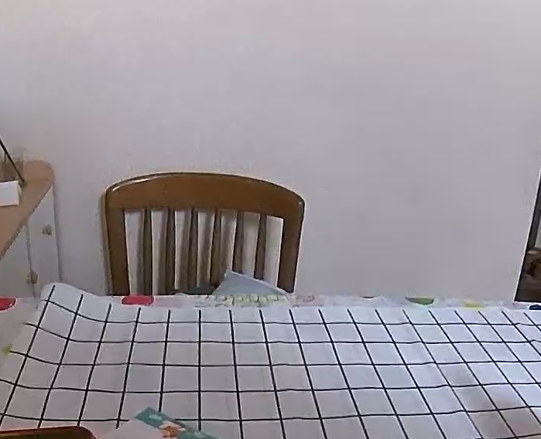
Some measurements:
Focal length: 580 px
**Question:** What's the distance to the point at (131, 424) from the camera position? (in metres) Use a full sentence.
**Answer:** From the lens, the point at (131, 424) is about 0.5 metres away.

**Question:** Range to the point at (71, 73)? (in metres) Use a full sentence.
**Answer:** From the lens, the point at (71, 73) is about 1.3 metres away.

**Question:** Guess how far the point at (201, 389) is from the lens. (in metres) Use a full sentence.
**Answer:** Along the camera's viewing axis, the point at (201, 389) is 0.6 metres out.

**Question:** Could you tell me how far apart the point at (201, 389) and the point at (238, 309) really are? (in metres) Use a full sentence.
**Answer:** Between the point at (201, 389) and the point at (238, 309), the distance is 0.2 metres.

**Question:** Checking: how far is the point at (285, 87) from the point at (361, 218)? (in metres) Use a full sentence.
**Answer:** distance from the point at (285, 87) to the point at (361, 218) is roughly 0.4 metres

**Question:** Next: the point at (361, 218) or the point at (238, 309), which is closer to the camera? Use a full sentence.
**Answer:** Of the point at (361, 218) and the point at (238, 309), the lower depth value goes to the point at (238, 309).

